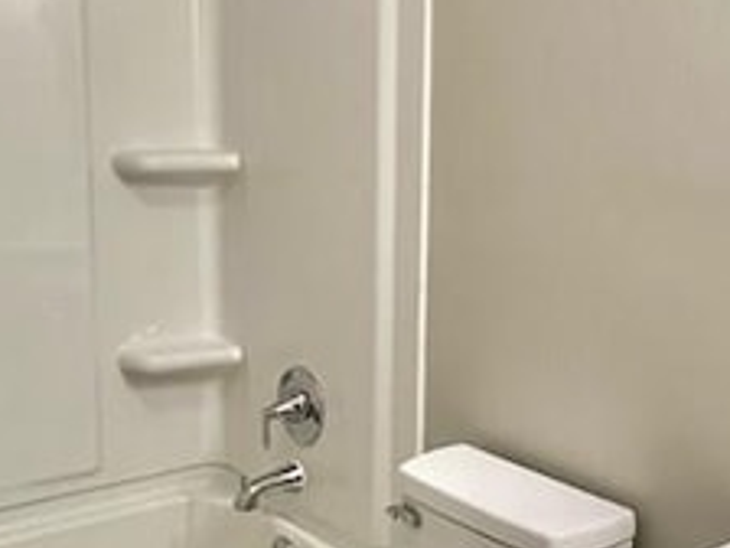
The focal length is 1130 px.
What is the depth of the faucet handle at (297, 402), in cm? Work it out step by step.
Endpoints: (296, 365), (296, 449)
Physical span ≈ 18.3 cm
Span in pixels = 449 − 365 = 84 px
Depth = focal length × physical span ÷ span in pixels = 1130 × 18.3 ÷ 84 = 246.2 cm
